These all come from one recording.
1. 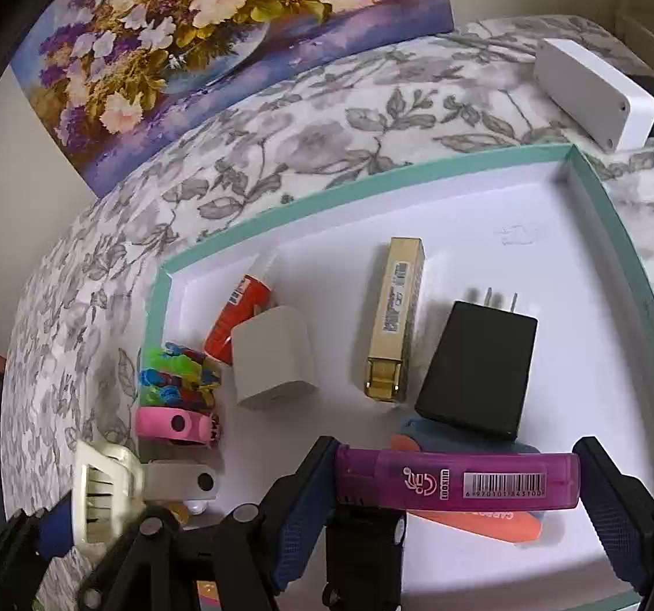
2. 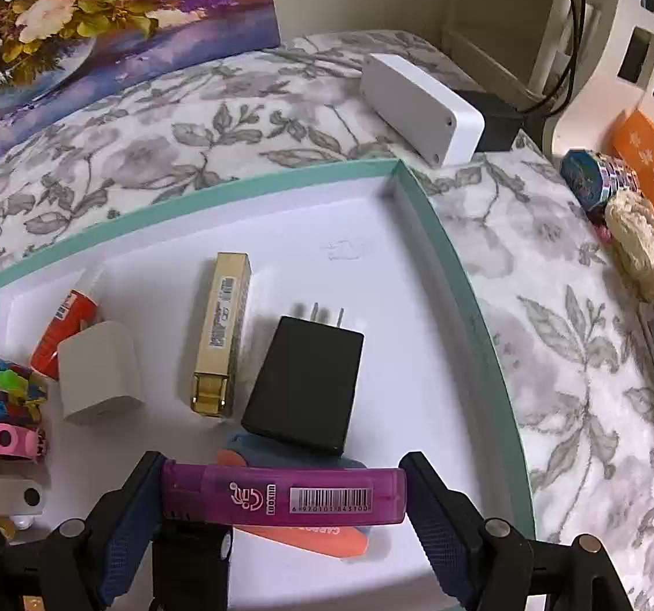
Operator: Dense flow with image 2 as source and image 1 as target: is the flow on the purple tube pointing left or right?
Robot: Right.
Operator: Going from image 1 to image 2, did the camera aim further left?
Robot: No.
